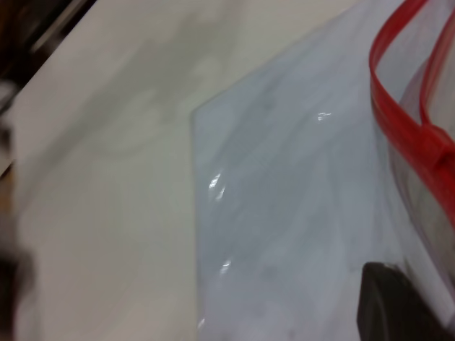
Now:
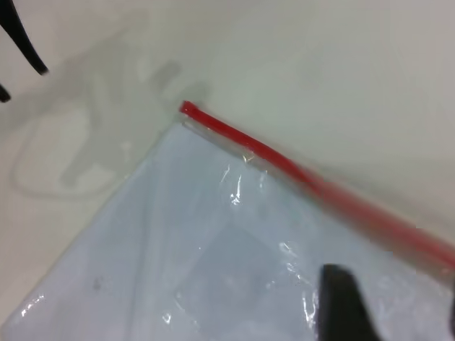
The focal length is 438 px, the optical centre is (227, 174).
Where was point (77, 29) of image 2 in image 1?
[168, 30]
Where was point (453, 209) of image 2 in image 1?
out of view
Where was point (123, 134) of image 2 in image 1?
[234, 119]
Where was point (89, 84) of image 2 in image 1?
[188, 78]
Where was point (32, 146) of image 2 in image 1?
[136, 150]
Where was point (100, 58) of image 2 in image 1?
[196, 51]
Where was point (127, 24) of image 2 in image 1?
[221, 11]
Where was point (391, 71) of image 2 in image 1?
out of view
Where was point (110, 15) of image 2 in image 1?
[202, 7]
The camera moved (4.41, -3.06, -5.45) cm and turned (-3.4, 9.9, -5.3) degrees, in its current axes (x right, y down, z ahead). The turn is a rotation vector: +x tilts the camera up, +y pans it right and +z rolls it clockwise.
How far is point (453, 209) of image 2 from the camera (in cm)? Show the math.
Same point in image 1: out of view, so can't triangulate
Depth ≈ 23.7 cm
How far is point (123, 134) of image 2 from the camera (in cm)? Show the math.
Same point in image 1: (234, 119)
Lens distortion: small
Without the rotation = (234, 119) rotated by (3.4, -9.9, 5.3) degrees = (164, 89)
Disparity in y = 89 − 134 = -45 px
Pixels from centre = 89 − 174 = -85 px
Depth = (focal length × move down − pixels from centre × move ahead) / disparity = (438 × (-3.06) − (-85) × (-5.45)) / (-45) = (-1340.28 − 463.25) / (-45) = -1803.53 / (-45) = 40.1 cm
